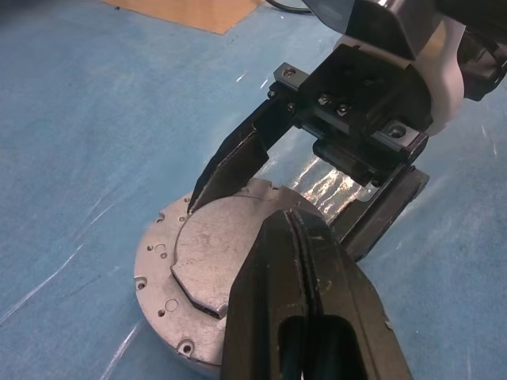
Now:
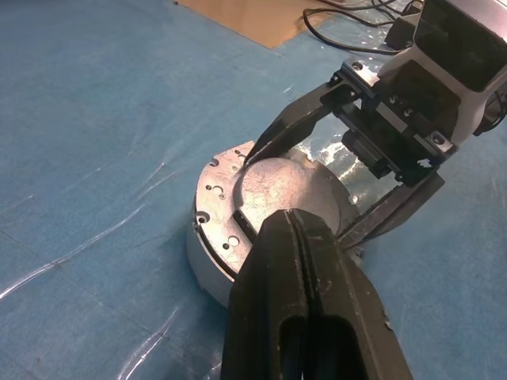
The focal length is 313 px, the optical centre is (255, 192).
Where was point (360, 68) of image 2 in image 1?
moved
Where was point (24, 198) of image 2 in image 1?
out of view
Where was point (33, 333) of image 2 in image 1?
out of view
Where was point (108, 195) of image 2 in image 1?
[44, 243]
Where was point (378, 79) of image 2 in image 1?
moved
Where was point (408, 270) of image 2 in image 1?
[377, 259]
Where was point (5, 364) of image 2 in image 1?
out of view
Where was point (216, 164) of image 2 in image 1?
moved
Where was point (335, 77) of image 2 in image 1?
moved
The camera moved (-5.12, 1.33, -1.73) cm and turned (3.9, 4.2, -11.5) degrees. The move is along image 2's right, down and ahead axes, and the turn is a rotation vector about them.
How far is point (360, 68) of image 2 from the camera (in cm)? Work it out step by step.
Match in image 1: it moved, so can't triangulate
Depth ≈ 17.7 cm
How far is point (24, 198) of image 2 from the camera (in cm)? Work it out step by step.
Match in image 1: out of view, so can't triangulate
Depth ≈ 16.4 cm
